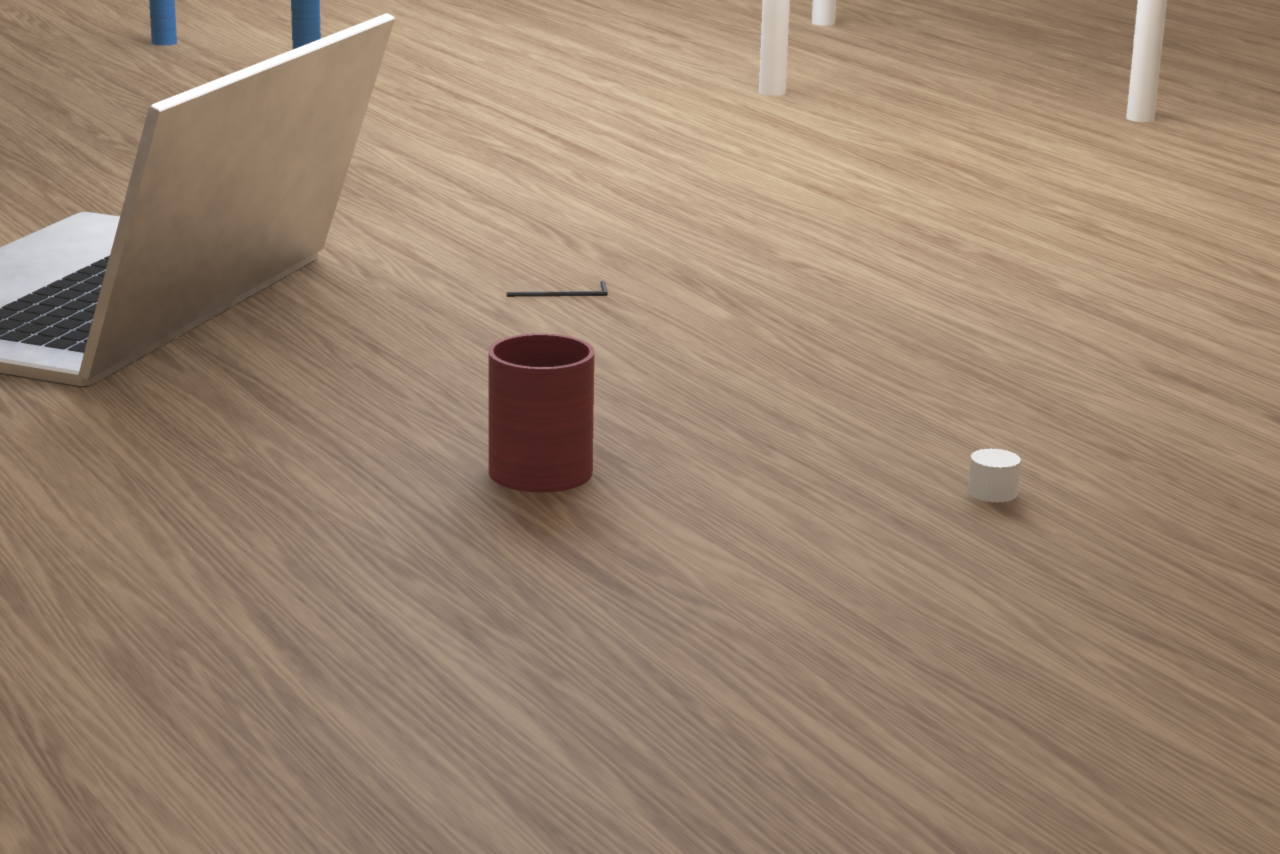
The range from the camera to the mug located at column 540, row 412 is 1.39 m.
The range from the camera to the hex key located at column 561, row 293 is 1.76 m.
The range from the camera to the cap located at column 994, row 475 is 1.40 m.
The range from the camera to the surface at column 537, row 616 is 1.25 m.
